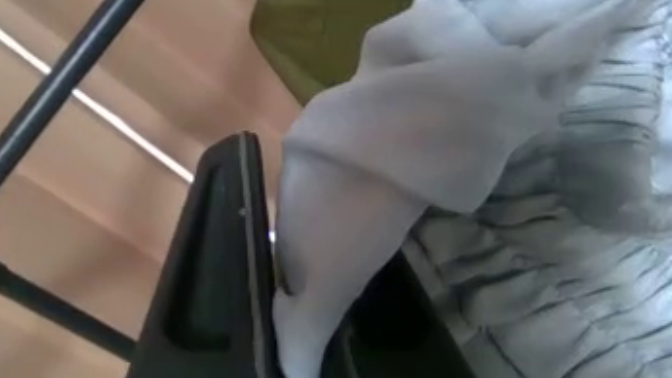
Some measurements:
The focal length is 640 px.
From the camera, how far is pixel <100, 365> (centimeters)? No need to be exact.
86cm

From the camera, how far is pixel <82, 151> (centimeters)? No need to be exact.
71cm

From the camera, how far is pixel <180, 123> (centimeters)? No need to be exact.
73cm

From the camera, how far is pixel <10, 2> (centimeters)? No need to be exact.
61cm

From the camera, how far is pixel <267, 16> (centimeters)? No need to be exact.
63cm

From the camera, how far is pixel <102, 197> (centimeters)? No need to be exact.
76cm

